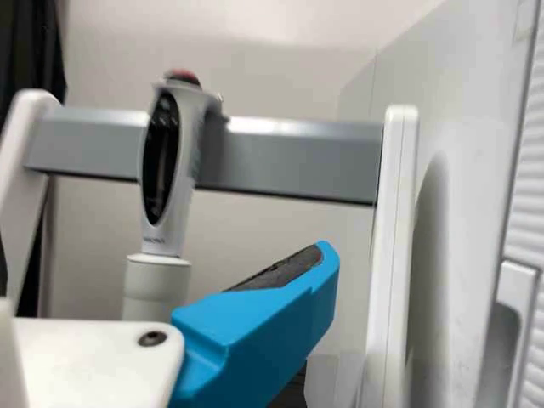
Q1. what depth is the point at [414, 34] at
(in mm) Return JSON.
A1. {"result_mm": 290}

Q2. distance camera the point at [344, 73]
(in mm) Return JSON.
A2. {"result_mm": 911}

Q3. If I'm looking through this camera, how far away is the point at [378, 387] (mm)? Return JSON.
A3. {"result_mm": 190}

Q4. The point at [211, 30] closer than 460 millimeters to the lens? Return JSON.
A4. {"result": false}

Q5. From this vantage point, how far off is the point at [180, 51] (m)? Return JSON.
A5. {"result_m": 0.991}

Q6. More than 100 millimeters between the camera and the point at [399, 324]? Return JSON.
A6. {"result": true}

